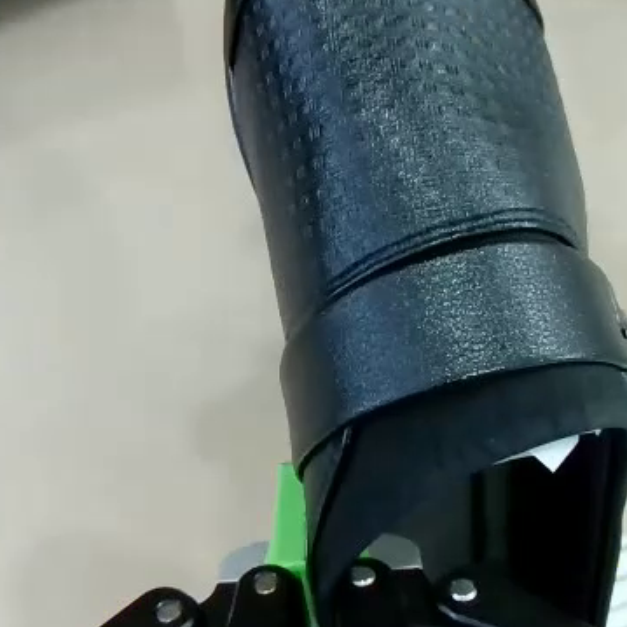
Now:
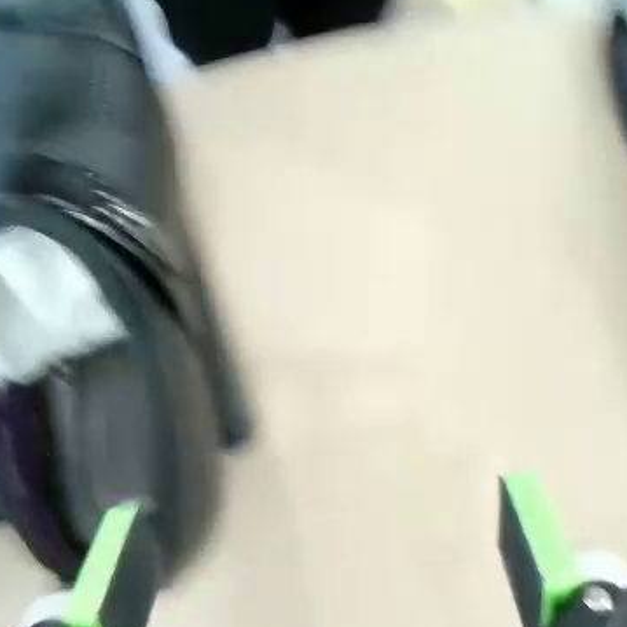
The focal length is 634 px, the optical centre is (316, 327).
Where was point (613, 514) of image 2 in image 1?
hidden
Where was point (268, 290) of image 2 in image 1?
out of view
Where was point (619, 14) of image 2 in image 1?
out of view
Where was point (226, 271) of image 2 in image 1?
out of view
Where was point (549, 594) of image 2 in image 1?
on the gripper
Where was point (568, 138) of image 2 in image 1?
out of view
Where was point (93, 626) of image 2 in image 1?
on the gripper
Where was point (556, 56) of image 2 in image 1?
out of view
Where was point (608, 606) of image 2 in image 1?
on the gripper
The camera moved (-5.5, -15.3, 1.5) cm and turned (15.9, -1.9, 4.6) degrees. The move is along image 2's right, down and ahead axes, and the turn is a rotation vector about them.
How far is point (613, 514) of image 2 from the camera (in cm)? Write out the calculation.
In image 1: hidden, so can't triangulate
Depth ~ 32.2 cm
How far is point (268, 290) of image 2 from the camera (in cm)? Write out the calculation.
In image 1: out of view, so can't triangulate
Depth ~ 34.5 cm
